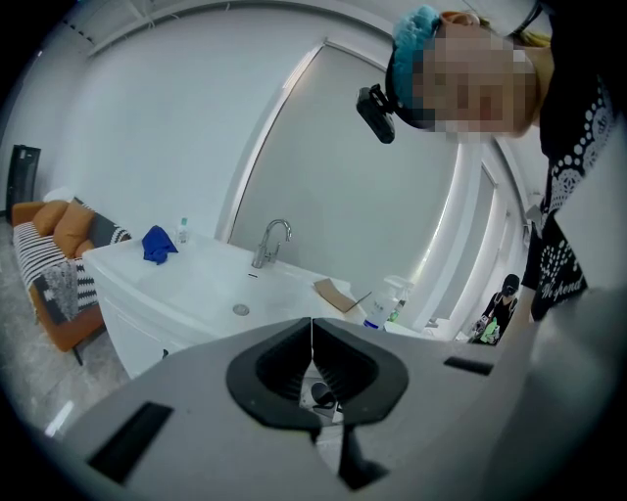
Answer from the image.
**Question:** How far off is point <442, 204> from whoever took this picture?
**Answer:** 106.0 centimeters, roughly.

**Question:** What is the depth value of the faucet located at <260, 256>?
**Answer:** About 66.2 centimeters from the camera.

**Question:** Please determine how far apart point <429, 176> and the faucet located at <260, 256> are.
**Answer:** My estimate is 143.0 centimeters.

